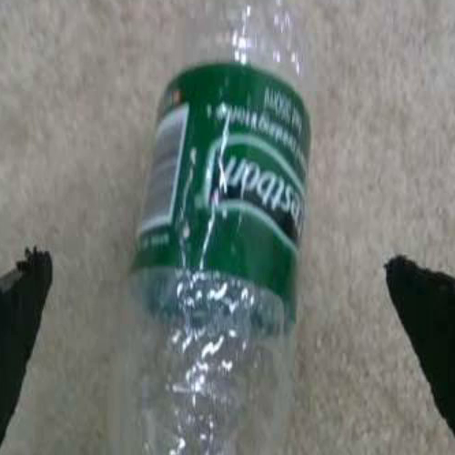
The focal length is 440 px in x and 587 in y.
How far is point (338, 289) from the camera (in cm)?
19.4
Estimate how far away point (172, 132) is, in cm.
14.0
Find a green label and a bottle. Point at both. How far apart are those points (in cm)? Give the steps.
Green label: at (227, 192), depth ≈ 12.8 cm
Bottle: at (202, 389), depth ≈ 12.7 cm
Gap in the image plane ≈ 4.3 cm
Depth gap = 12.8 - 12.7 = 0.1 cm
Total distance = sqrt(gap in the image plane^2 + depth gap^2) = sqrt(4.3^2 + 0.1^2) = 4.3 cm
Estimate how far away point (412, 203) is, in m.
0.211
